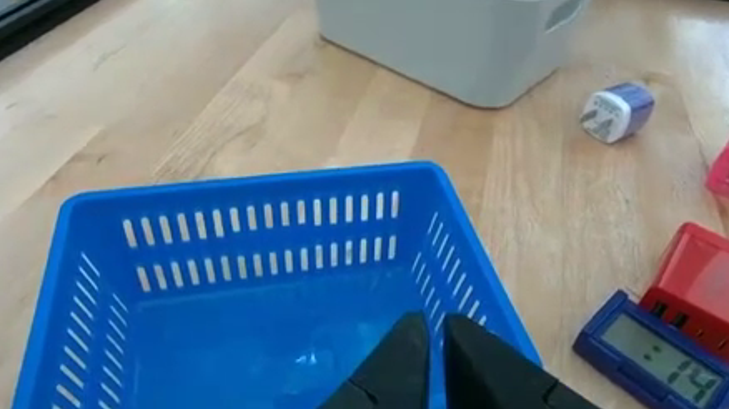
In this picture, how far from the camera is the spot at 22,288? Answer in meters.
0.25

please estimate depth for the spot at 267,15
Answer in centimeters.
48

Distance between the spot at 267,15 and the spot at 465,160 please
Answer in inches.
10

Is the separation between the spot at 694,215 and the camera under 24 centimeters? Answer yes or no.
no

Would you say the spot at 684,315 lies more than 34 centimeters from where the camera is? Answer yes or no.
no

